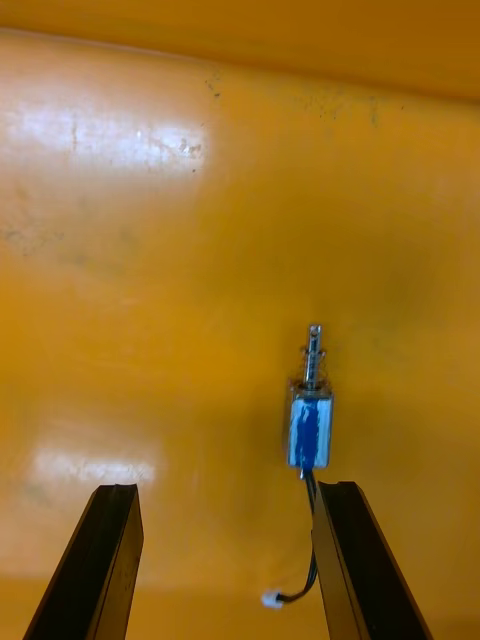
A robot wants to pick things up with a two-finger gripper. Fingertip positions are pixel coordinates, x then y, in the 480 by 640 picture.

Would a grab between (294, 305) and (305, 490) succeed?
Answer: No

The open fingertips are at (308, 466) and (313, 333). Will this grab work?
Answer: No

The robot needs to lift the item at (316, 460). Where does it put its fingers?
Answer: [[257, 392], [356, 393]]

